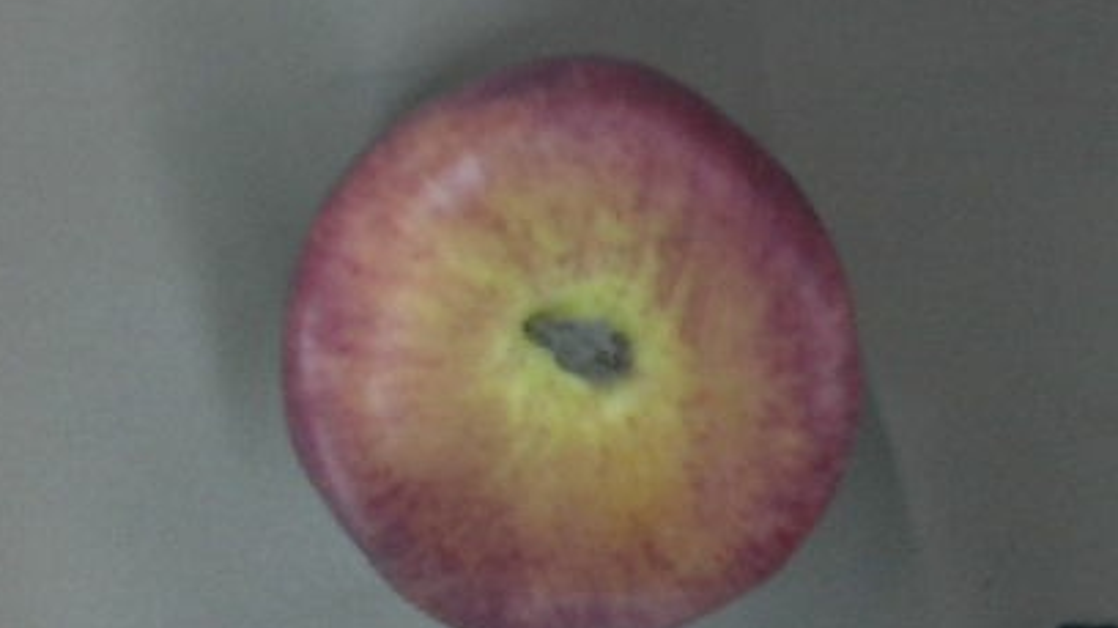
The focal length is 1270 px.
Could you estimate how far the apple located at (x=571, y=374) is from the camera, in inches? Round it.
6
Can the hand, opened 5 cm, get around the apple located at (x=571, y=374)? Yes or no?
No.
